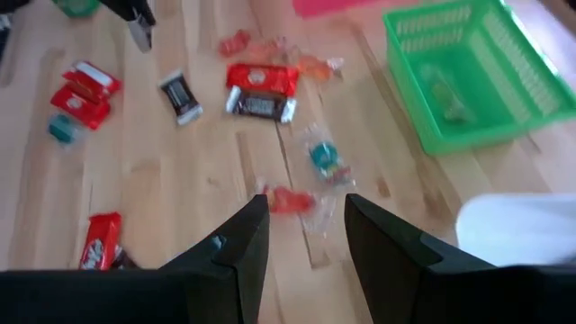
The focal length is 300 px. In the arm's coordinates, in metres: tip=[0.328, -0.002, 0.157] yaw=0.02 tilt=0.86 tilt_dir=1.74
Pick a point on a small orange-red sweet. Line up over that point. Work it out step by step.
Small orange-red sweet: pixel (290, 202)
Going straight down, the gripper lands at: (331, 270)
Error right in the picture ≈ -0.034 m
Error up in the picture ≈ 0.061 m
Picture right, in the arm's axes = (cos(yaw), sin(yaw)) = (cos(0.02), sin(0.02)) = (1.000, 0.020)
Picture up, in the arm's axes = (-sin(yaw), cos(yaw)) = (-0.020, 1.000)
Move = error right × picture right + error up × picture up = -0.034 × (1.000, 0.020) + 0.061 × (-0.020, 1.000) = (-0.035, 0.060) m
New position = tip + move = (0.328, -0.002) + (-0.035, 0.060) = (0.293, 0.058) m
Length of the move = √((-0.035)² + 0.060²) = 0.069 m
Lined up before the move (within 0.02 m)? 0.069 ≥ 0.02, so no
